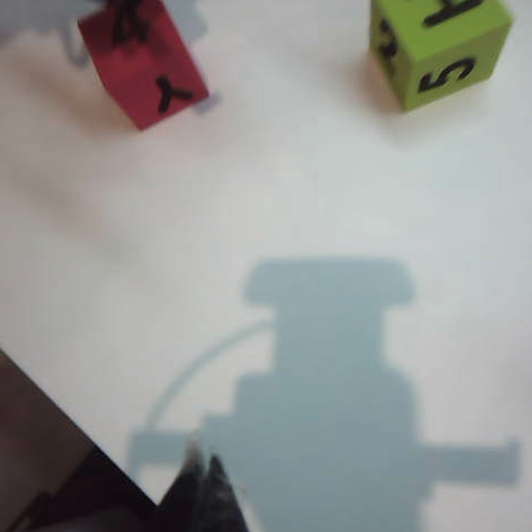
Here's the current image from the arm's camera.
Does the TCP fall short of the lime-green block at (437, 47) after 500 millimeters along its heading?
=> No.
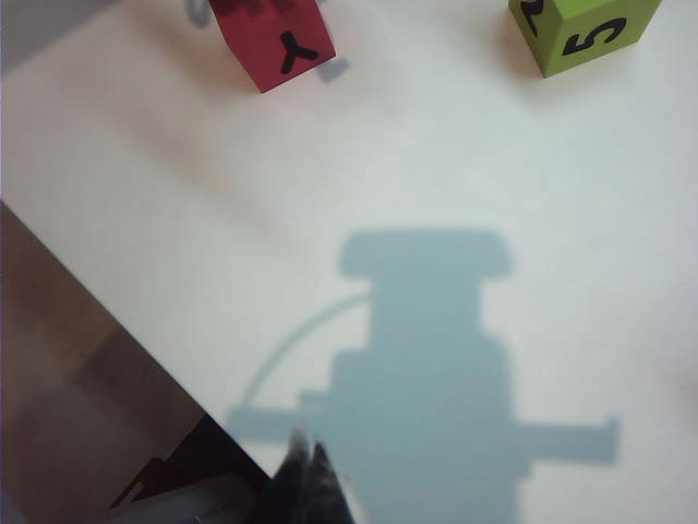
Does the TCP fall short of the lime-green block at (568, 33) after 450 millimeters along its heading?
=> No.
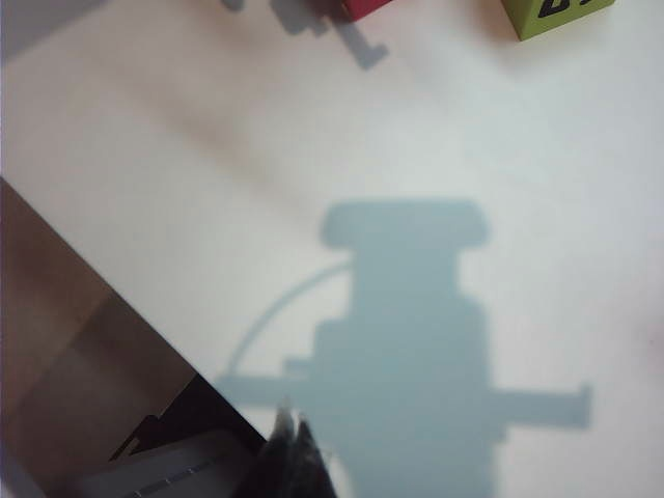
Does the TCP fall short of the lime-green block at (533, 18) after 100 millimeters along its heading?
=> Yes.
